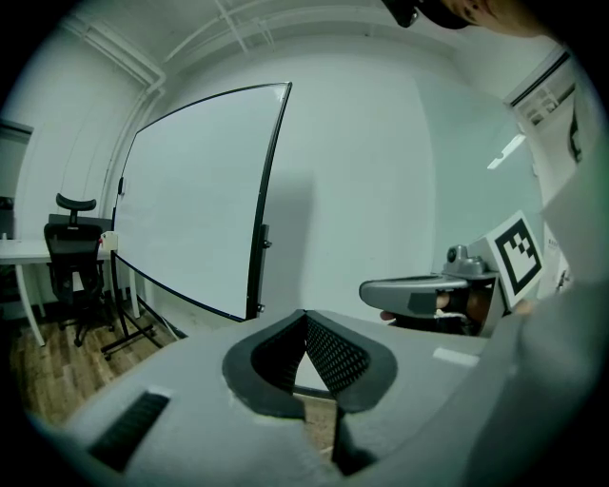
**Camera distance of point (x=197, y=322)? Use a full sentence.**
Measured from the camera, point (x=197, y=322) is 894 millimeters away.

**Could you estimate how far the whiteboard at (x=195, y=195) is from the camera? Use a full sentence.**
From the viewpoint of this photo, the whiteboard at (x=195, y=195) is 432 millimeters away.

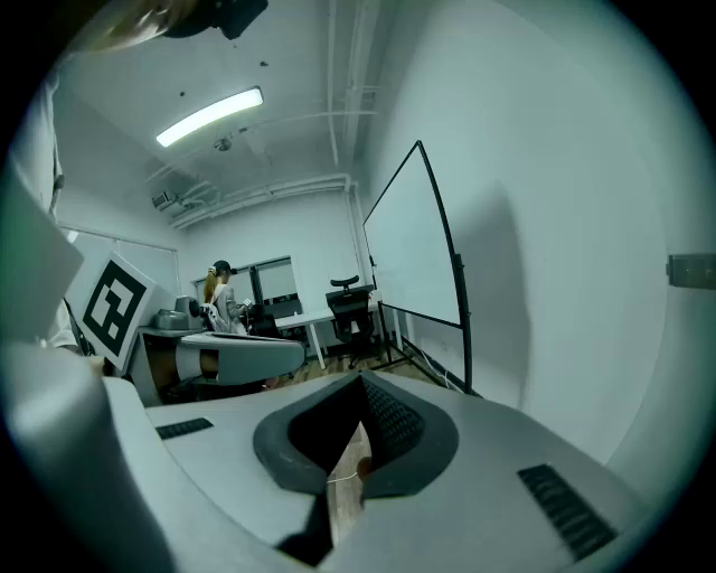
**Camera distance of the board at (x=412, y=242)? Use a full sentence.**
Measured from the camera, the board at (x=412, y=242) is 964 millimeters away.

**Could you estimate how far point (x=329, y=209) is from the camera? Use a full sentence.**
From the viewpoint of this photo, point (x=329, y=209) is 2935 millimeters away.

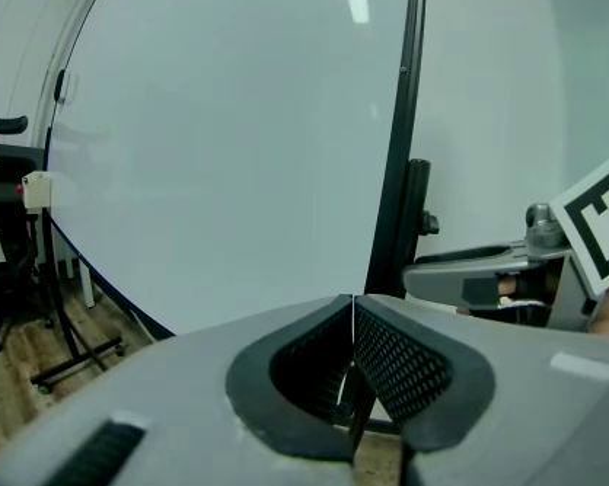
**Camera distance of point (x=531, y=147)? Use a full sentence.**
Measured from the camera, point (x=531, y=147) is 430 millimeters away.

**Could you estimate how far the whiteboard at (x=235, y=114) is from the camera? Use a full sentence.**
From the viewpoint of this photo, the whiteboard at (x=235, y=114) is 358 millimeters away.

